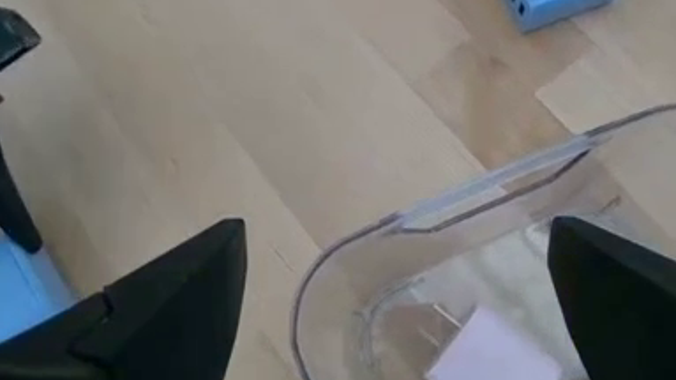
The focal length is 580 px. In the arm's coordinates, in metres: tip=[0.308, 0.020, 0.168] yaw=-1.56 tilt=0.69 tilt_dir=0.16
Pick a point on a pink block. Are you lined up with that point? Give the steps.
Pink block: pixel (505, 359)
Going straight down, the gripper lands at: (415, 302)
Error right in the picture ≈ 0.039 m
Error up in the picture ≈ -0.025 m
Picture right, in the arm's axes = (cos(yaw), sin(yaw)) = (cos(-1.56), sin(-1.56)) = (0.011, -1.000)
Picture up, in the arm's axes = (-sin(yaw), cos(yaw)) = (1.000, 0.011)
Move = error right × picture right + error up × picture up = 0.039 × (0.011, -1.000) + (-0.025) × (1.000, 0.011) = (-0.025, -0.039) m
Goal = tip + move = (0.308, 0.020) + (-0.025, -0.039) = (0.283, -0.019) m
Distance to move = √((-0.025)² + (-0.039)²) = 0.046 m
Lined up (within 0.02 m)? 0.046 ≥ 0.02, so no
